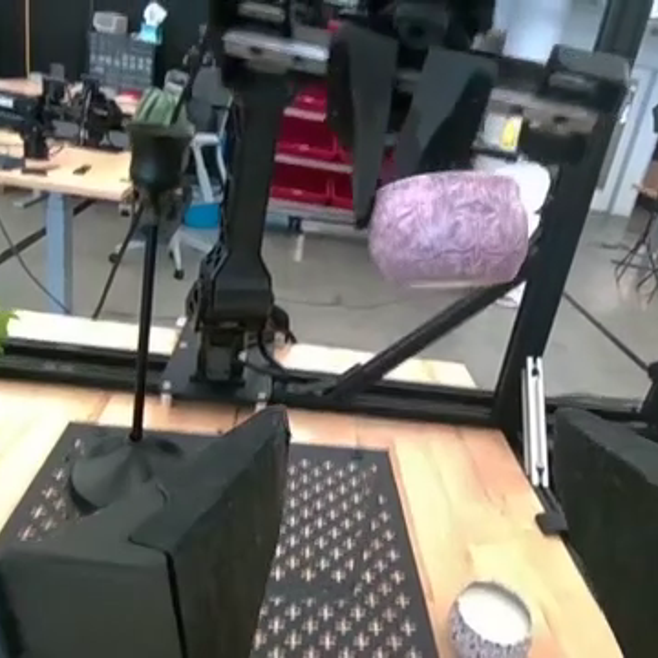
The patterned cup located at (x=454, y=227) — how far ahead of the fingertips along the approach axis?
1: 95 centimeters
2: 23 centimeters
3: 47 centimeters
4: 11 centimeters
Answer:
4
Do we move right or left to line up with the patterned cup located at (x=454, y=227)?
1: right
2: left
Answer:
1
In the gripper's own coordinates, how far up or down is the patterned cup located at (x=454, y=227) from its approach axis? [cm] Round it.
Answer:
up by 2 centimeters
